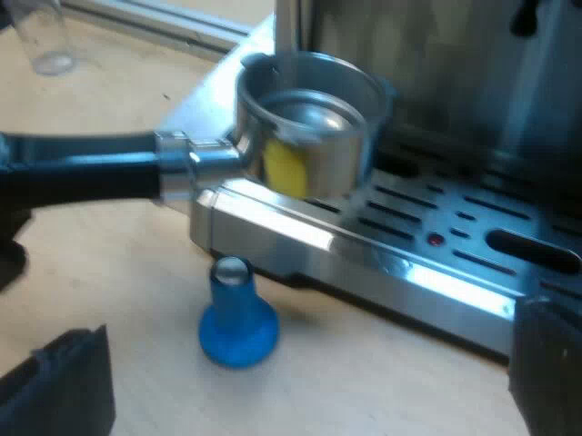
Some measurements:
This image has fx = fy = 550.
check: width of the blue tamper < 2.7 centimetres? Answer yes or no.

No

Estimate depth: the blue tamper. Measure in centimetres. Just the number.

32.2

